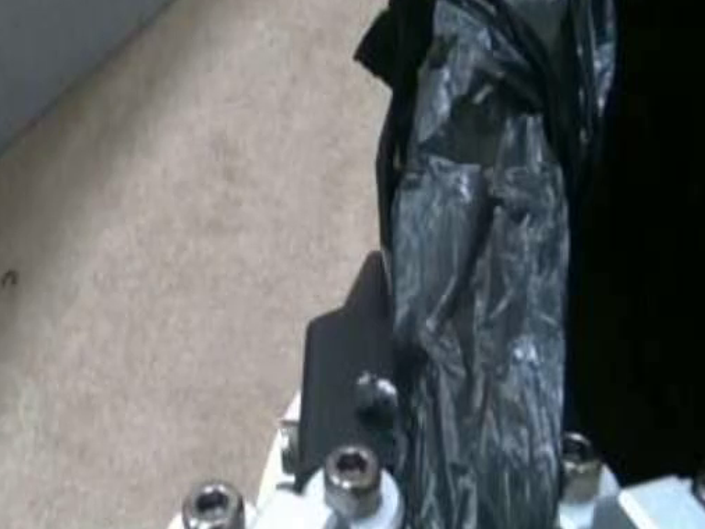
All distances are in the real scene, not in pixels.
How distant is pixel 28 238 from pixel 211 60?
22.5 cm

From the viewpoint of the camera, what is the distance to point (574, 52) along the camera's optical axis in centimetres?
12.3

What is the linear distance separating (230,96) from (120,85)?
0.426ft

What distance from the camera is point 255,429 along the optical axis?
1.545 ft

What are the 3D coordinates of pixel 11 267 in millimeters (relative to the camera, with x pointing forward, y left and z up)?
(591, 303, -2)

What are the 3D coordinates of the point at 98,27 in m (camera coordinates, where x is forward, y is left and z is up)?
(0.713, 0.268, 0.187)

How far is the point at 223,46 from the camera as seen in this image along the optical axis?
70.8 cm

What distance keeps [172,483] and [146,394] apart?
2.57 inches

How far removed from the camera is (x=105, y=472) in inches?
18.49

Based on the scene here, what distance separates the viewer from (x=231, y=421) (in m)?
0.476

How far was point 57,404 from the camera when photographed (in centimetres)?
50.7

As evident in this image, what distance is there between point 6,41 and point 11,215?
0.127 m

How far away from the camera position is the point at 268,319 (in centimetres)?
51.9

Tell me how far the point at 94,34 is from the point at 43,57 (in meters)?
0.057

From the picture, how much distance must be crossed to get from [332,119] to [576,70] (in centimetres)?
50.9

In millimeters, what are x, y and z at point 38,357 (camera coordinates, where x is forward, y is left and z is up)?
(535, 254, -56)

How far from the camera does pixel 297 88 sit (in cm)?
65.5

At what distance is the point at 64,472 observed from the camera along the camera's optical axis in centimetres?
47.5
